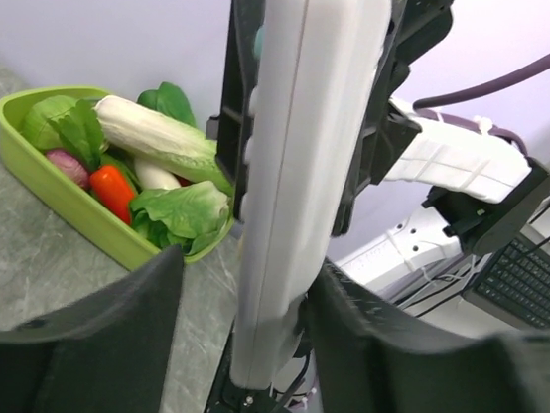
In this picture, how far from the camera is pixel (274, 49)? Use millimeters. roughly 62 mm
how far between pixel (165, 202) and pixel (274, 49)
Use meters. roughly 0.485 m
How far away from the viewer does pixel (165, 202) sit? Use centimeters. roughly 52.2 cm
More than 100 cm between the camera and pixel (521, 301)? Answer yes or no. no
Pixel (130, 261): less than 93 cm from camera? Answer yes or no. yes
